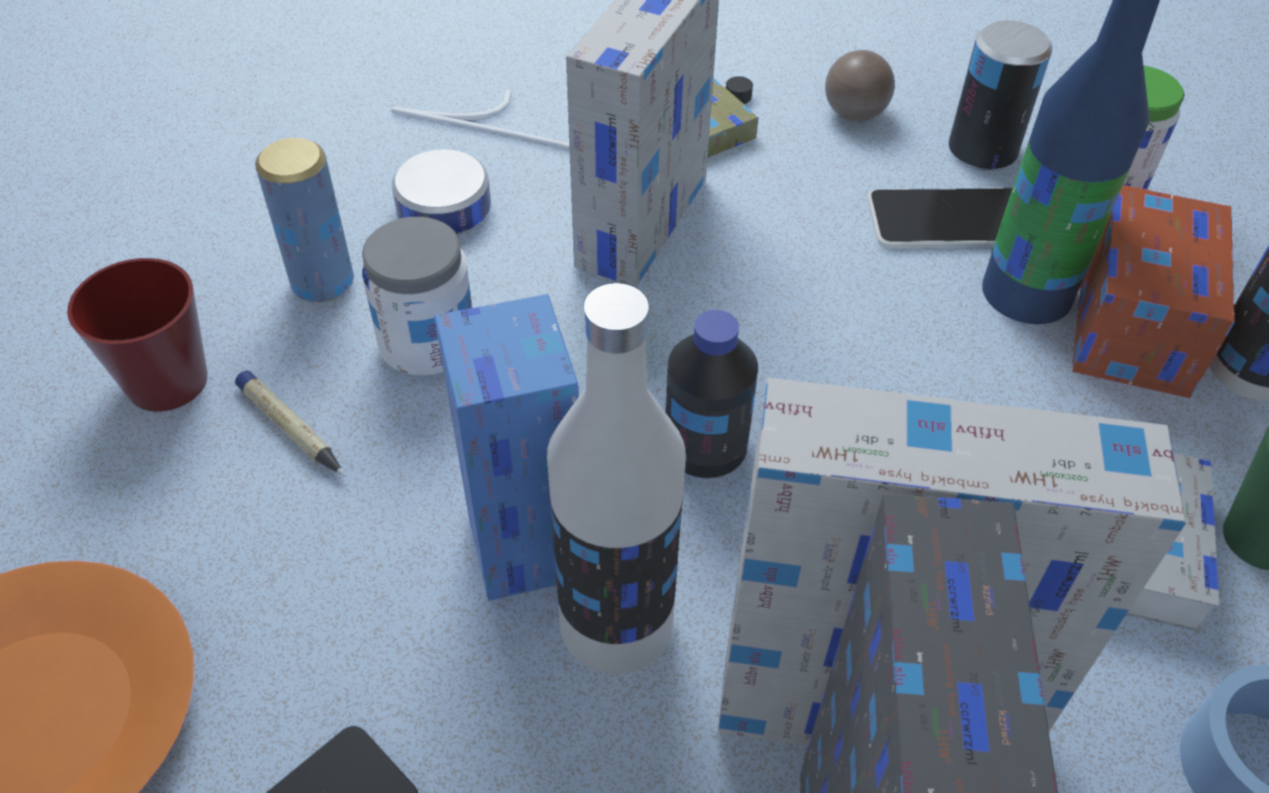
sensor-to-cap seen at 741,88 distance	115 cm
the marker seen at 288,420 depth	88 cm
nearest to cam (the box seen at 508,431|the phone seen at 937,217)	the box
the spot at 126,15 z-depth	125 cm
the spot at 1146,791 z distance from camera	72 cm
